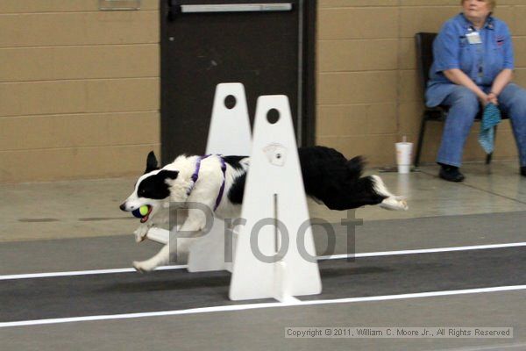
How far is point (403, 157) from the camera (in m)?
16.838
